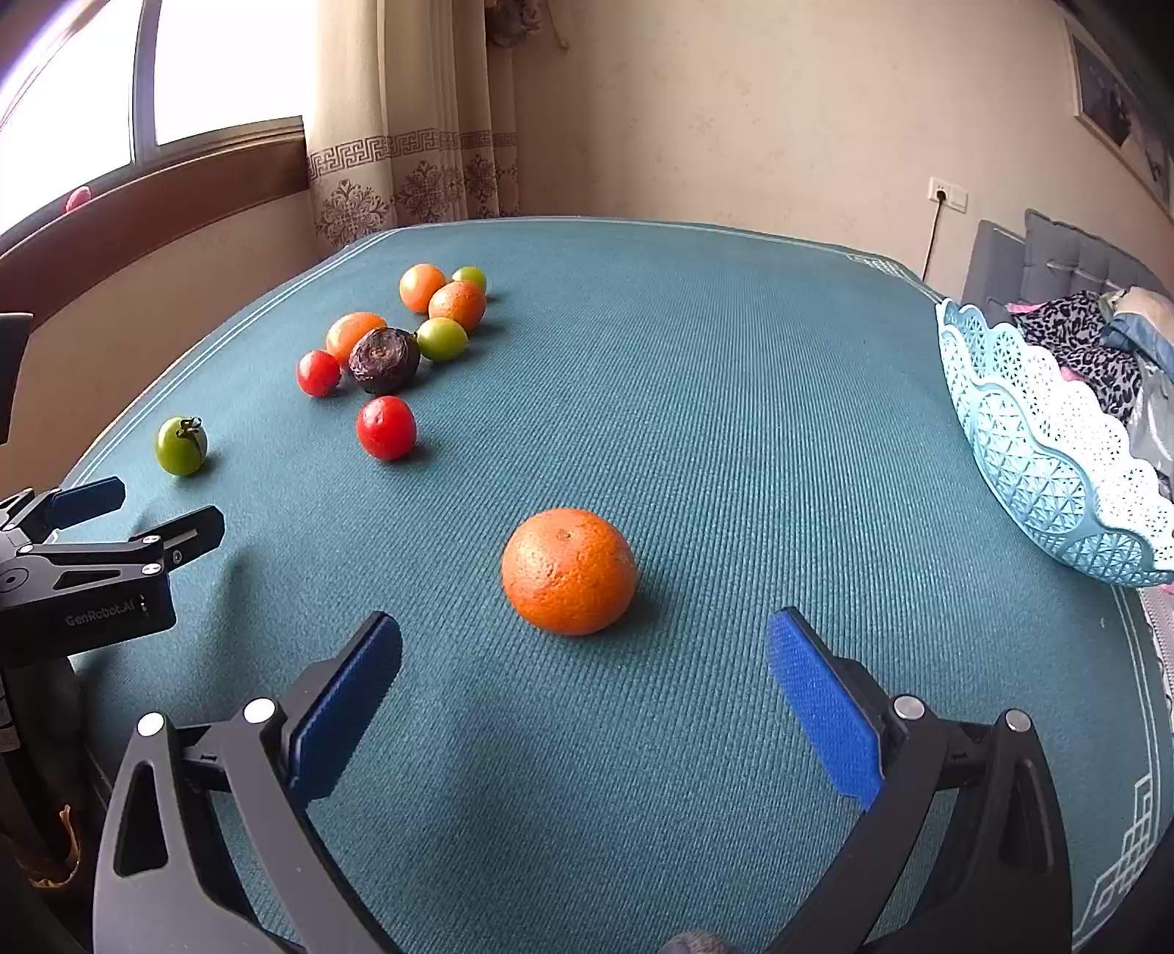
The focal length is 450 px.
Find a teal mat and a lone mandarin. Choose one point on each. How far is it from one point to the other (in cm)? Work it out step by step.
Teal mat: pixel (734, 382), depth ≈ 23.7 cm
Lone mandarin: pixel (569, 569), depth ≈ 12.0 cm
Offset across the image ≈ 11.9 cm
Depth offset = 23.7 - 12.0 = 11.7 cm
Total distance = sqrt(offset across the image^2 + depth offset^2) = sqrt(11.9^2 + 11.7^2) = 16.7 cm
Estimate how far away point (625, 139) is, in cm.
116.5
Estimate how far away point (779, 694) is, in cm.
11.8
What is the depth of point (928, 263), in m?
1.14
